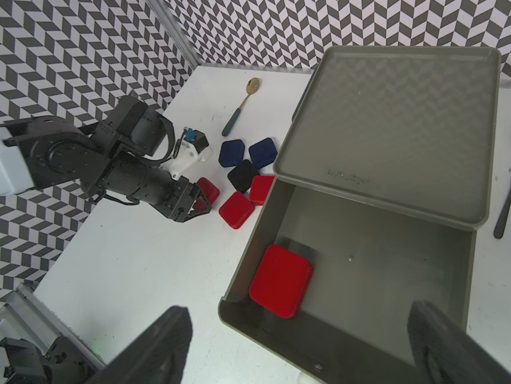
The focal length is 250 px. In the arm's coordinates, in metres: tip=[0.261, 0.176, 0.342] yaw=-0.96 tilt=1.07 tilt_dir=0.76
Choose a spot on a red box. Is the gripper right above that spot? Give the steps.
Red box: pixel (277, 288)
Where the gripper would land: (340, 335)
Error right in the picture: about -0.057 m
Error up in the picture: about 0.037 m
Picture right, in the arm's axes = (cos(yaw), sin(yaw)) = (cos(-0.96), sin(-0.96)) = (0.574, -0.819)
Picture up, in the arm's axes = (-sin(yaw), cos(yaw)) = (0.819, 0.574)
Move = error right * picture right + error up * picture up = -0.057 * (0.574, -0.819) + 0.037 * (0.819, 0.574) = (-0.002, 0.068) m
Goal = tip + move = (0.261, 0.176) + (-0.002, 0.068) = (0.259, 0.244) m
Distance to move = sqrt((-0.002)^2 + 0.068^2) = 0.068 m
Lined up (within 0.02 m)? 0.068 >= 0.02, so no
